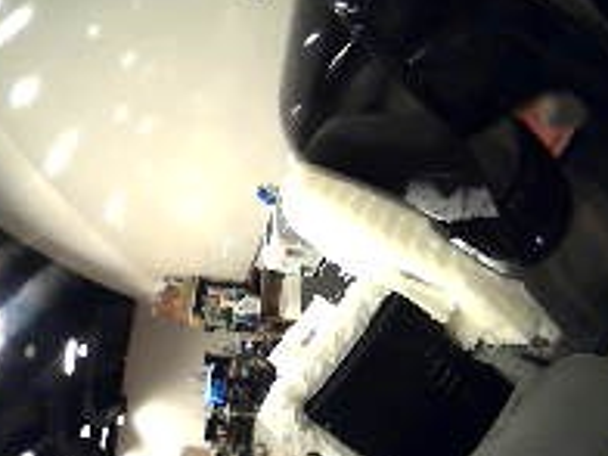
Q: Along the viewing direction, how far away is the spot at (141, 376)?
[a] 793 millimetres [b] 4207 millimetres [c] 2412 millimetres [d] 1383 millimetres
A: [b]
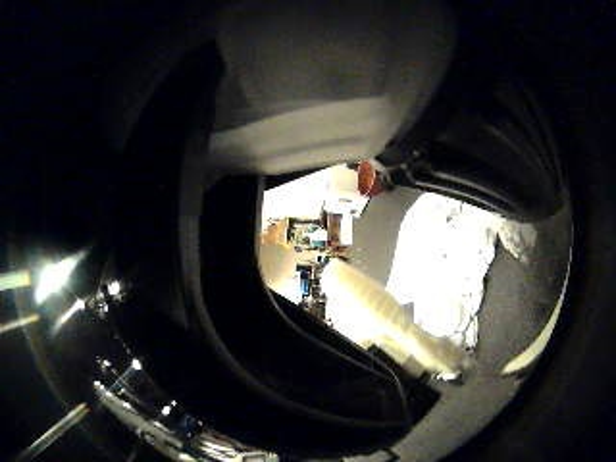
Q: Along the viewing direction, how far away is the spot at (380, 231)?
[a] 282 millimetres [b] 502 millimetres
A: [b]
